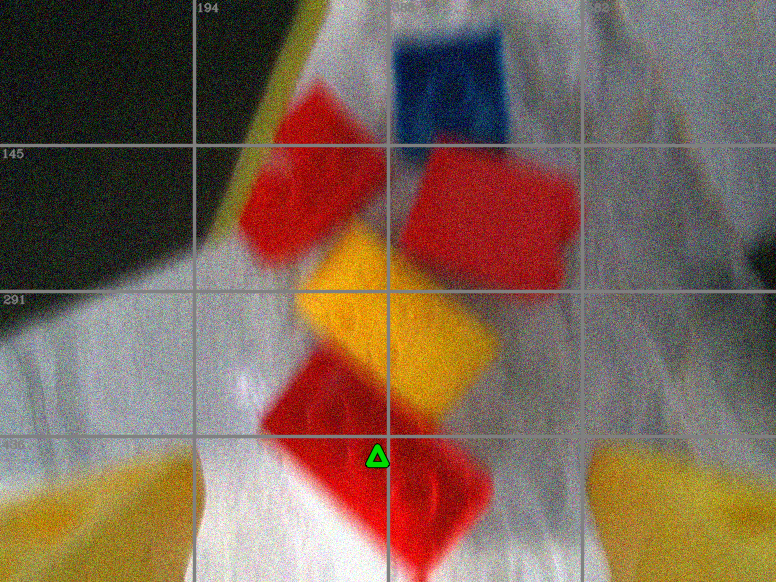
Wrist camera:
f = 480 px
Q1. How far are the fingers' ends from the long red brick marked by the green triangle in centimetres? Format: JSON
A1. {"estimate_cm": 4.5}

